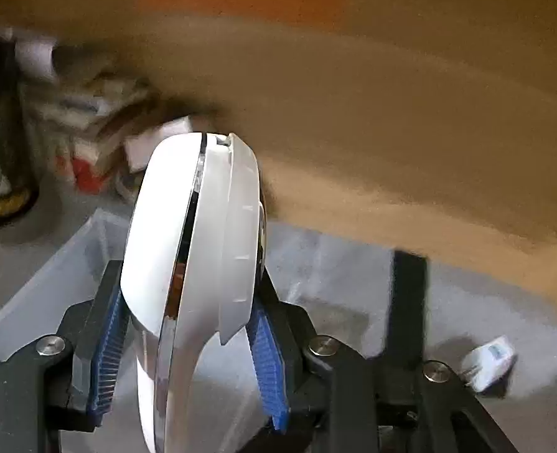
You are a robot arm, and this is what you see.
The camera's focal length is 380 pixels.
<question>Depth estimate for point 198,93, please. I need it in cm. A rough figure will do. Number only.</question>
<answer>38</answer>
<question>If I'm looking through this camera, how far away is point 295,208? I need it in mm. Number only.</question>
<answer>438</answer>
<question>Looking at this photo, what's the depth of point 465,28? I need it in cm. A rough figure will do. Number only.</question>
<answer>29</answer>
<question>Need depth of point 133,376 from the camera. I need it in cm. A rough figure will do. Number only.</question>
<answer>25</answer>
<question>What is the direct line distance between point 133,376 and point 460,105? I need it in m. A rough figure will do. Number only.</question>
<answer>0.37</answer>
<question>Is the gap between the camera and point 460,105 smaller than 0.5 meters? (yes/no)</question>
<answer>yes</answer>
